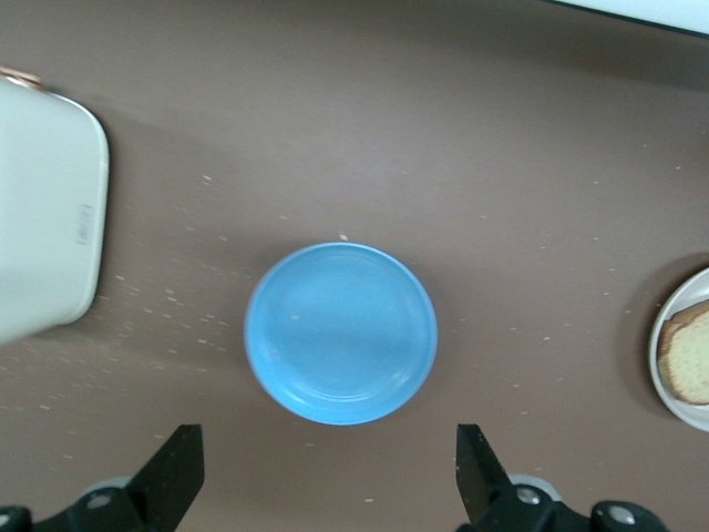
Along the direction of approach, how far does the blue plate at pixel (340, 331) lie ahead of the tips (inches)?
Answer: 11.9 in
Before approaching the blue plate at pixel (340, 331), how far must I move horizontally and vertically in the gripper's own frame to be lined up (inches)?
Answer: left 0.4 in, then down 1.2 in
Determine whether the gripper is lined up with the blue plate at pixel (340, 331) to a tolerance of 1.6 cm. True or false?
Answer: false
